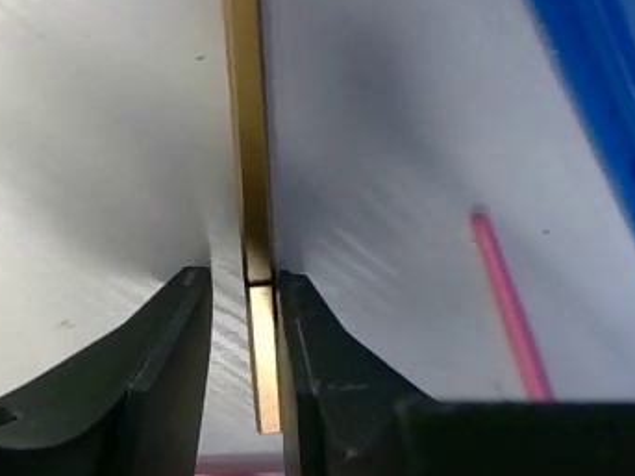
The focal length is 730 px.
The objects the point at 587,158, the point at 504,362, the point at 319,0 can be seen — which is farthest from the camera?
the point at 504,362

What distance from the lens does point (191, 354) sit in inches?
4.99

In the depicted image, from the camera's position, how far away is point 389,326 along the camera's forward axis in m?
0.16

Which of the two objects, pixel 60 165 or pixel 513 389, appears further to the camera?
pixel 513 389

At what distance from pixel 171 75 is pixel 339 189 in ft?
0.13

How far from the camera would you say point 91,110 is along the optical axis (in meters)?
0.13

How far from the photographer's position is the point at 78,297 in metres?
0.15

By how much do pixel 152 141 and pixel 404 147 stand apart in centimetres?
4.8

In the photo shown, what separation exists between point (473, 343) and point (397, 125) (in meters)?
0.06

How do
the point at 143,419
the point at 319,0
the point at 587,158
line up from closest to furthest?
1. the point at 143,419
2. the point at 319,0
3. the point at 587,158

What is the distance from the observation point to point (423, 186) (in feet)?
0.48

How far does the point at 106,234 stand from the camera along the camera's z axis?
142 mm

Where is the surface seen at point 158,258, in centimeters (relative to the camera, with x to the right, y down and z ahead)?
(-3.2, 0.4, 14.6)

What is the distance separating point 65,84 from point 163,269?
0.04 meters

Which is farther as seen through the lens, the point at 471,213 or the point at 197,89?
the point at 471,213

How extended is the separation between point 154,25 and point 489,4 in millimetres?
60

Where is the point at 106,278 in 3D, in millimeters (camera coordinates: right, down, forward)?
(-43, 8, 146)

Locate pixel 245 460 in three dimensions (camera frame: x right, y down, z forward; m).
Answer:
(-0.017, 0.053, 0.175)

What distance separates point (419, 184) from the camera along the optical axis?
14.7 cm

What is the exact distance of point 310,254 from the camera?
0.15 meters

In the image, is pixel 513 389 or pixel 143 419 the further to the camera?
pixel 513 389

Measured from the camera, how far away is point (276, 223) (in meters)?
0.15
